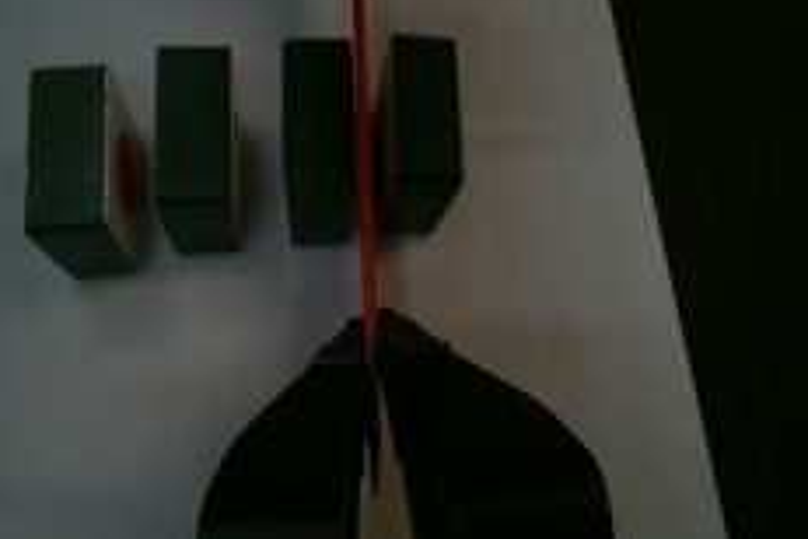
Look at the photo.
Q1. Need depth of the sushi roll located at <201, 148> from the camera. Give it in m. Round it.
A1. 0.14 m

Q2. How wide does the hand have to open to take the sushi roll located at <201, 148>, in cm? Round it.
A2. 2 cm

